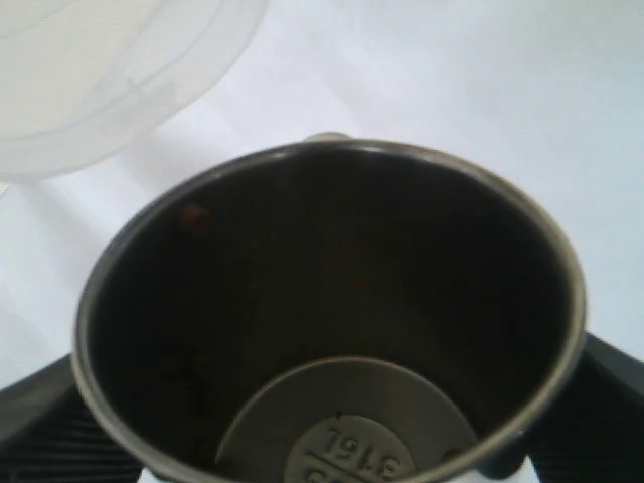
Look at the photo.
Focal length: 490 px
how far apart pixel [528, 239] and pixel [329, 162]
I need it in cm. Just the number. 4.4
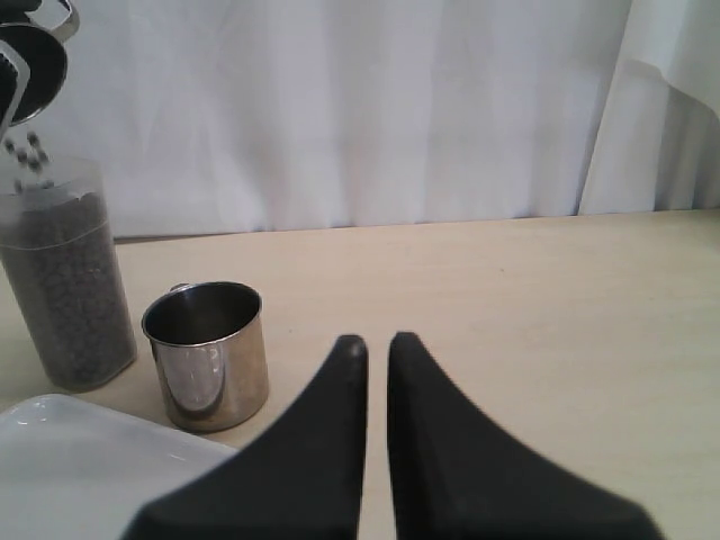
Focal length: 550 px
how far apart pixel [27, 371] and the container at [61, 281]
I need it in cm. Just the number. 12.5
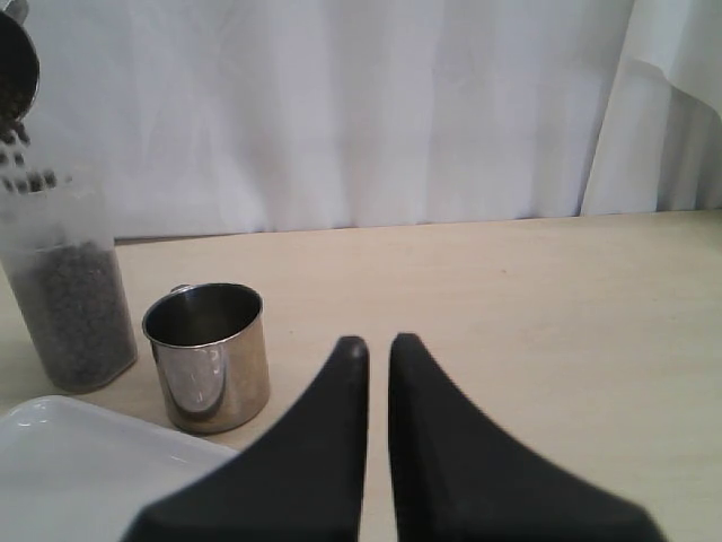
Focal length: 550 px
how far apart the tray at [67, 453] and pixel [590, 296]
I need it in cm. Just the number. 48.0
